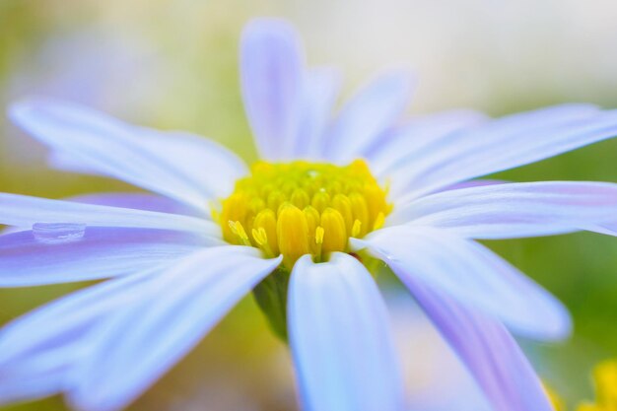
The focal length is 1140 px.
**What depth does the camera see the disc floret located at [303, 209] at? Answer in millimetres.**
51 millimetres

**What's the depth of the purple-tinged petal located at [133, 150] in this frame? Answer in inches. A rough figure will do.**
2 inches

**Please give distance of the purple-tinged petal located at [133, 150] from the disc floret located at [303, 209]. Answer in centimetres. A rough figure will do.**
1 centimetre

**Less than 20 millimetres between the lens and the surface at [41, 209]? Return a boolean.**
False

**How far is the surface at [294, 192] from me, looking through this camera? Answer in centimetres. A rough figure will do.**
5 centimetres

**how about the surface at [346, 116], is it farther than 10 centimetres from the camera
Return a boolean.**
False

